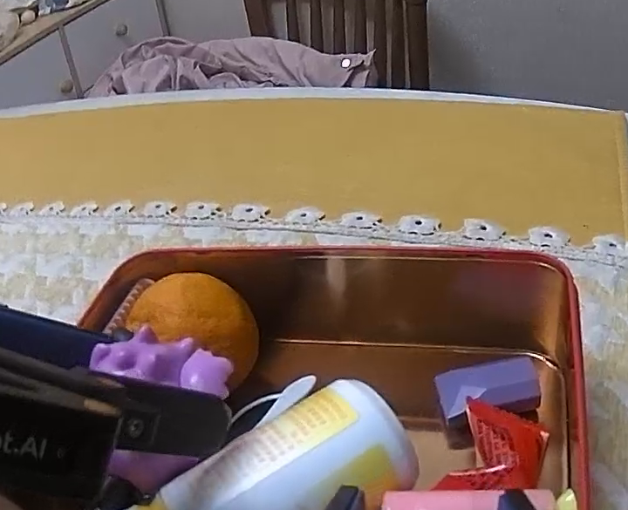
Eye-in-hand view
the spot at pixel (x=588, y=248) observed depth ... 31.7 cm.
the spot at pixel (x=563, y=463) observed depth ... 20.3 cm.
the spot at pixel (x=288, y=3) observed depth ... 118.7 cm.
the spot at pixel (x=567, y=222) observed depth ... 34.0 cm.
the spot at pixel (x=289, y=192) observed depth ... 41.4 cm.
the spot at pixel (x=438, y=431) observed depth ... 24.0 cm.
